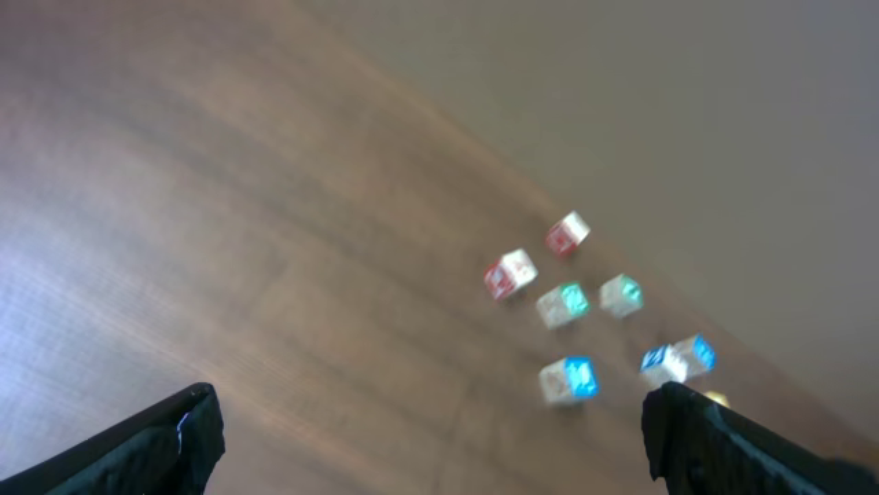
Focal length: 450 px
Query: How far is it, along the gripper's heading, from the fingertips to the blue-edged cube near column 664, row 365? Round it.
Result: 28 cm
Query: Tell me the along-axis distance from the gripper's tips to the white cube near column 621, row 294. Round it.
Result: 34 cm
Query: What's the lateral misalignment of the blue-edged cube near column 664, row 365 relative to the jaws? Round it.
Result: 23 cm right
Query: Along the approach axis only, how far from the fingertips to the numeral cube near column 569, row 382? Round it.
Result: 21 cm
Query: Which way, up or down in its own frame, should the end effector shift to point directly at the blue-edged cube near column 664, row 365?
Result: down
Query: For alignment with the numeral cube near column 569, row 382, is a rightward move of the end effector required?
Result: yes
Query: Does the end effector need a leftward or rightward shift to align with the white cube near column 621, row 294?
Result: right
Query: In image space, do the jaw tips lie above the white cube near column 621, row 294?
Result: no
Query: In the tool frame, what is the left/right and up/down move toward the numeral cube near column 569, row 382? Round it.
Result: 10 cm right, 19 cm down
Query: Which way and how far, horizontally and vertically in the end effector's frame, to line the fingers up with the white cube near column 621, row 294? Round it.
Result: 19 cm right, 18 cm down
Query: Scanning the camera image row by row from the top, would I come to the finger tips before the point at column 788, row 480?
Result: yes
